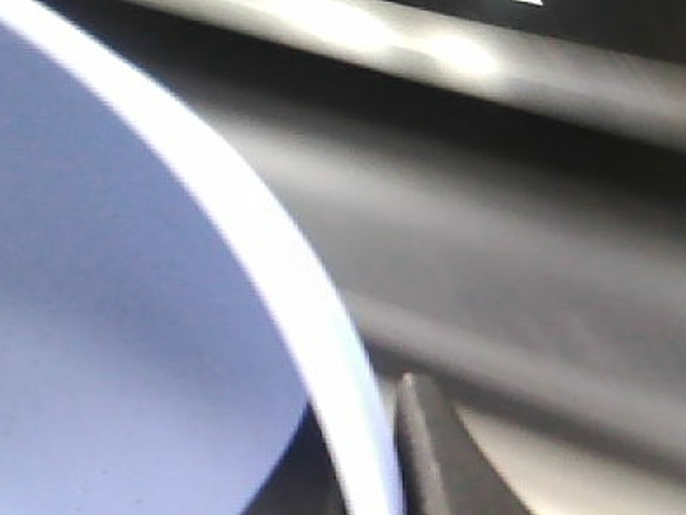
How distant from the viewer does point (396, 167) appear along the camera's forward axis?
0.36 meters

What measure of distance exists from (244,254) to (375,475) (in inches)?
1.04

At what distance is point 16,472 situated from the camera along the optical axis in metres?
0.16

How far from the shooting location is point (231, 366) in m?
0.15

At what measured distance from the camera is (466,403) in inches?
12.50

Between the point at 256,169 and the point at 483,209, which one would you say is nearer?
the point at 483,209

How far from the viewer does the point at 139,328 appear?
6.01 inches

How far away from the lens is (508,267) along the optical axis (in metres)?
0.34

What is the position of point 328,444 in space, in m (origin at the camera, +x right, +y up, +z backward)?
(-0.002, -0.020, -0.095)

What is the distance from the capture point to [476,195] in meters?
0.35

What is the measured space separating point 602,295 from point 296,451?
0.25 m

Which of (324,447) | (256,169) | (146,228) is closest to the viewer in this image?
(324,447)

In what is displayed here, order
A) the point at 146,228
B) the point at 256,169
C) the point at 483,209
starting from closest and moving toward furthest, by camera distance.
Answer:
1. the point at 146,228
2. the point at 483,209
3. the point at 256,169

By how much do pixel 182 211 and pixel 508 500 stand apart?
7.6 cm

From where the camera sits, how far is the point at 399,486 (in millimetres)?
95

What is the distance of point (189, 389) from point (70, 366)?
2.3 cm

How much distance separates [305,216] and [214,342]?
0.21 meters

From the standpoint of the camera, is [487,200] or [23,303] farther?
[487,200]

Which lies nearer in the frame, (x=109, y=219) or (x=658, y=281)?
(x=109, y=219)

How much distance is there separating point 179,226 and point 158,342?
23 millimetres

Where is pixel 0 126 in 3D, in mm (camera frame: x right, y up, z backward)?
(-53, 20, -136)

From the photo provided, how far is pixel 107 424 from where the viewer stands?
15.6 centimetres

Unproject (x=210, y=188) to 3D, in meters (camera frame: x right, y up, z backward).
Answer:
(-0.014, 0.007, -0.092)
